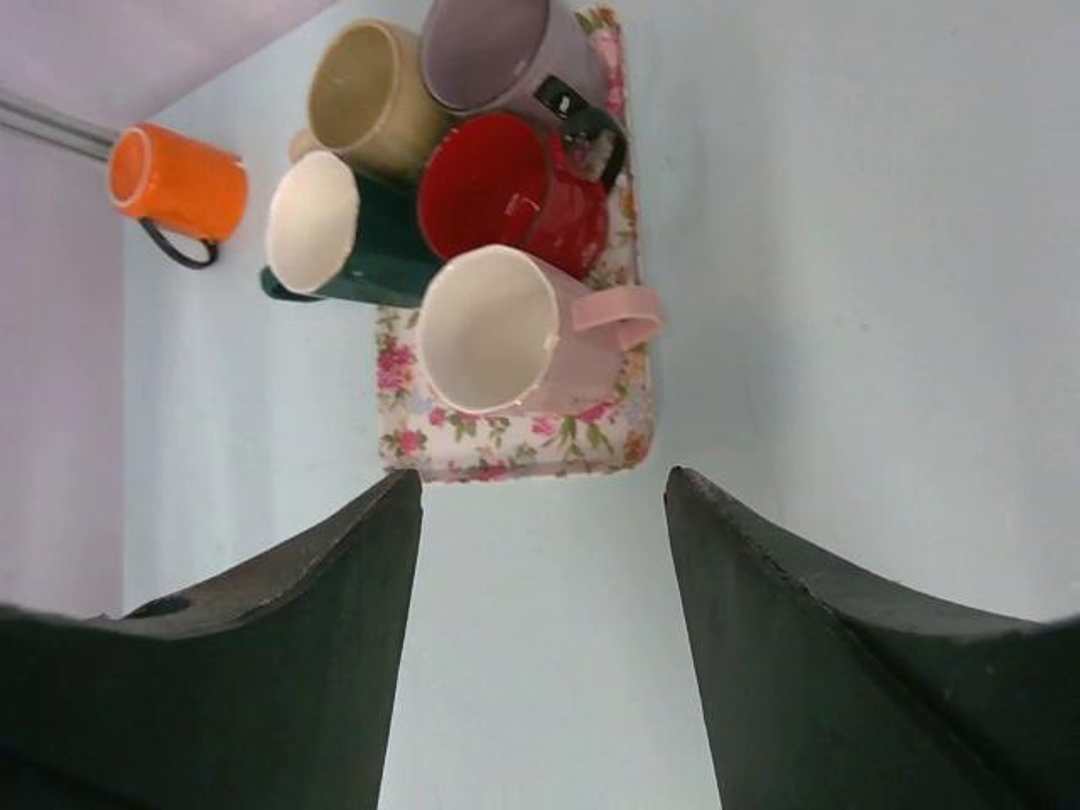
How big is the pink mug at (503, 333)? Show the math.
Physical size ≈ 11.1 cm
Edge pixels: (420, 309), (619, 368)
Size in the image = √((619 − 420)² + (368 − 309)²) = 208 px
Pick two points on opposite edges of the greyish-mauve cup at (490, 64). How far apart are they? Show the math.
Physical size ≈ 10.8 cm
Edge pixels: (421, 64), (603, 64)
Size in the image = 603 − 421 = 182 px
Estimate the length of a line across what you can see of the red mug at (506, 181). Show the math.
Physical size ≈ 10.6 cm
Edge pixels: (427, 170), (606, 196)
Size in the image = √((606 − 427)² + (196 − 170)²) = 181 px
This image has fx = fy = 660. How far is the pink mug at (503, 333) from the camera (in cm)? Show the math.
Depth = focal length × physical size / size in the image = 660 × 11.1 / 208 = 35.2 cm
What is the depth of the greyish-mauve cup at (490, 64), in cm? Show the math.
Depth = focal length × physical size / size in the image = 660 × 10.8 / 182 = 39.2 cm
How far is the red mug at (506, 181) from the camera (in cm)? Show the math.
Depth = focal length × physical size / size in the image = 660 × 10.6 / 181 = 38.7 cm
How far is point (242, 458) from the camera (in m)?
0.593
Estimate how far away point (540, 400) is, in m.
0.320
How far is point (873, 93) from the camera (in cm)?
33.9
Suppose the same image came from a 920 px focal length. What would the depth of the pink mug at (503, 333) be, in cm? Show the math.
Depth = focal length × physical size / size in the image = 920 × 11.1 / 208 = 49.1 cm
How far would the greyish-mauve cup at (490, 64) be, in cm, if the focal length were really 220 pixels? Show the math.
Depth = focal length × physical size / size in the image = 220 × 10.8 / 182 = 13.1 cm
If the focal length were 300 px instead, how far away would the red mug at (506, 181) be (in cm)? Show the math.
Depth = focal length × physical size / size in the image = 300 × 10.6 / 181 = 17.6 cm
